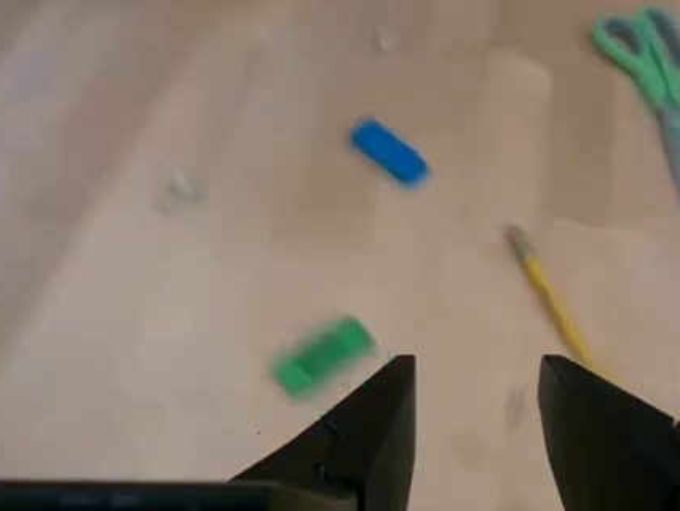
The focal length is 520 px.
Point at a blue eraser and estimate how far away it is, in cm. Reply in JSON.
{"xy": [390, 154], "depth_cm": 31.1}
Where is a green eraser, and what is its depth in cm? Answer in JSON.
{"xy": [326, 355], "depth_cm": 25.5}
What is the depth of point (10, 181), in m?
0.265
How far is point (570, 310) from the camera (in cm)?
29.5
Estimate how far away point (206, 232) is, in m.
0.274
